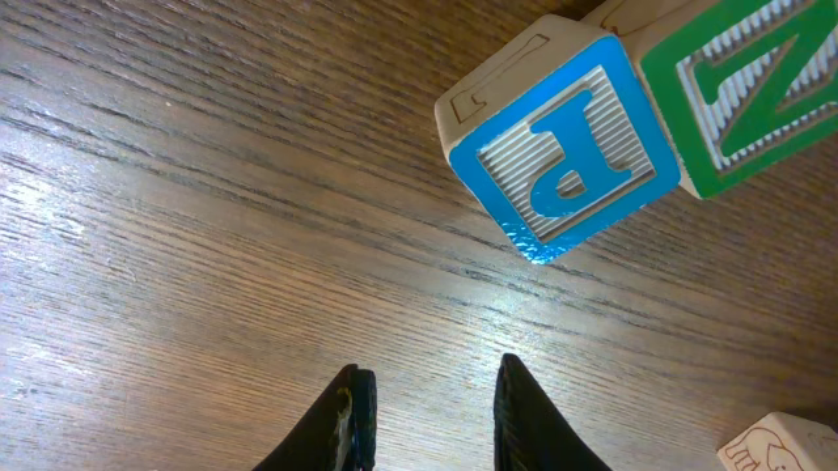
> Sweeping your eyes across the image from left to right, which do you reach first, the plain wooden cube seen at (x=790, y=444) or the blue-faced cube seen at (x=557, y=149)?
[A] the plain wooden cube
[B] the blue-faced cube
B
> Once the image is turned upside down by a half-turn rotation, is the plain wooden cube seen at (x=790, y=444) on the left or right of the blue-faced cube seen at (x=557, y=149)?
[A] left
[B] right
A
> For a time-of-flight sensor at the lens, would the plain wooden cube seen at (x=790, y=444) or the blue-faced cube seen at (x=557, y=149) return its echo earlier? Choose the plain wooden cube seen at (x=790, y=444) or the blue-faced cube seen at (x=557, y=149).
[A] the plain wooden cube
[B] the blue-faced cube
B
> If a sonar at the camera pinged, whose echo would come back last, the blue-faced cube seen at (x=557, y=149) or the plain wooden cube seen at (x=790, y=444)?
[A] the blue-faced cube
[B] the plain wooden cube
B
